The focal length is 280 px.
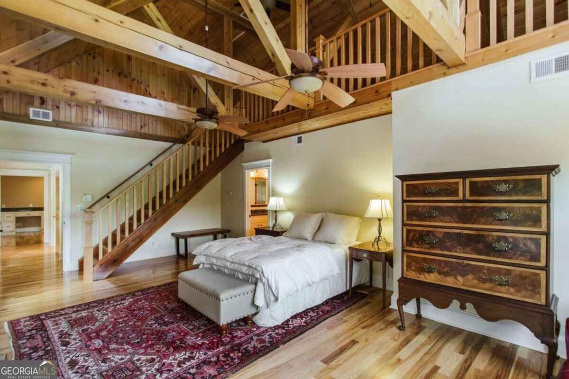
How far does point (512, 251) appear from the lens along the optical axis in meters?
2.08

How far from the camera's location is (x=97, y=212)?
462 centimetres

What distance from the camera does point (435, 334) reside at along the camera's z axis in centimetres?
265

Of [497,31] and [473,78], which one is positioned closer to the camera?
[473,78]

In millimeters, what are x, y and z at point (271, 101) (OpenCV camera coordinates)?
(-233, -1631, 5129)

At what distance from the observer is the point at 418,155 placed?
3113 millimetres

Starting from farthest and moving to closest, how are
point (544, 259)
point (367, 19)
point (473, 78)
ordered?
point (367, 19) > point (473, 78) > point (544, 259)

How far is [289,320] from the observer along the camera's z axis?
9.69ft

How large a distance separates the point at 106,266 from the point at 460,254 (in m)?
4.95

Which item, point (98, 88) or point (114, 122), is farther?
point (114, 122)

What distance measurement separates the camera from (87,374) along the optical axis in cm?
209

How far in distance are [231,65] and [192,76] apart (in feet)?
7.18

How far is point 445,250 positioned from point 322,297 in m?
1.57

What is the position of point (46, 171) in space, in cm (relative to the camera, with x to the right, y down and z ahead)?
(-660, -49, 768)

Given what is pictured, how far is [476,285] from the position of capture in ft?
7.37

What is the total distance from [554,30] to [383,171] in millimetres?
2194

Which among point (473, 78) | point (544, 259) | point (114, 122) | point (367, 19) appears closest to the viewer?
point (544, 259)

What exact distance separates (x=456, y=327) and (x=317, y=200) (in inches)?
108

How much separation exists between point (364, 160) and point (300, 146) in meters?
1.45

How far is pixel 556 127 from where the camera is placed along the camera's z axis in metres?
2.32

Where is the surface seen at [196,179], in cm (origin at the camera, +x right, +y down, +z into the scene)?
(-180, -21, 563)

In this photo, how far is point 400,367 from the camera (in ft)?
7.07

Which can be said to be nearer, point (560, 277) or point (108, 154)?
point (560, 277)
